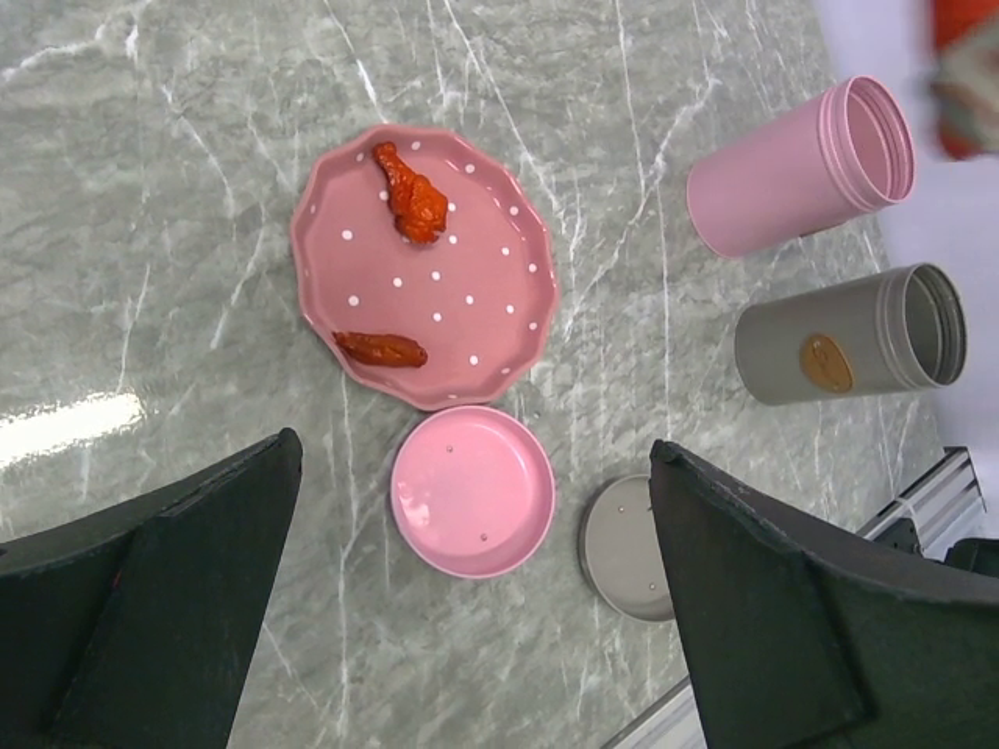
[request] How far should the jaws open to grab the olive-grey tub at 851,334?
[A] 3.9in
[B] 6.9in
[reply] A
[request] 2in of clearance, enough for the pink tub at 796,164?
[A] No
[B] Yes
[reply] A
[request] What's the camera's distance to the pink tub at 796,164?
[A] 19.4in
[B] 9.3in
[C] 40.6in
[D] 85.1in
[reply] A
